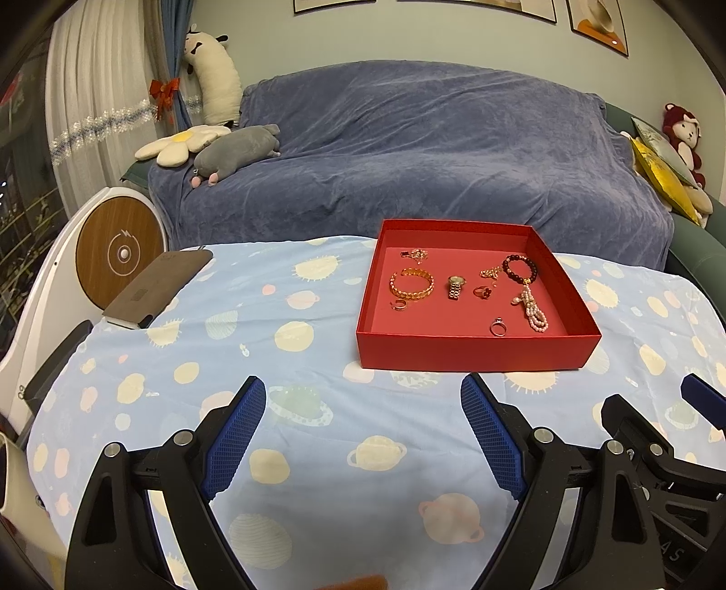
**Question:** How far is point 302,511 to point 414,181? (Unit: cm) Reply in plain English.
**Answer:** Roughly 83.7 cm.

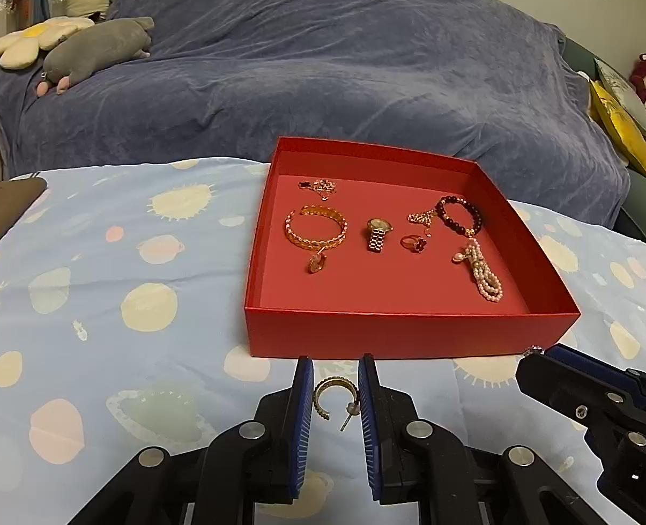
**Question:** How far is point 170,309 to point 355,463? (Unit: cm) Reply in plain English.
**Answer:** Roughly 16.1 cm.

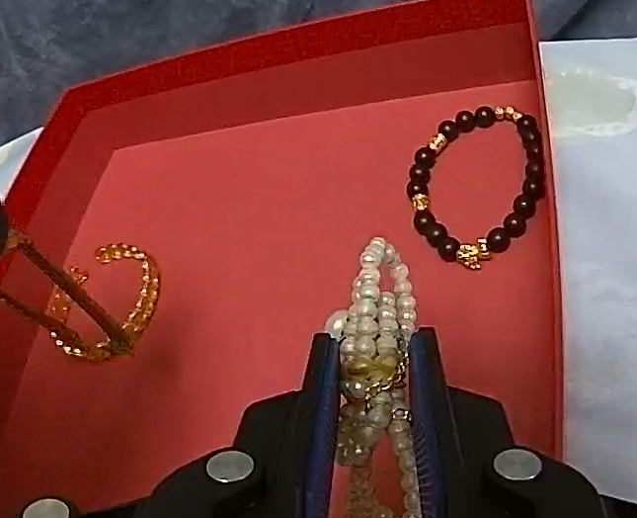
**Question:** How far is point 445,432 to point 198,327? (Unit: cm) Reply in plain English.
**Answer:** Roughly 16.5 cm.

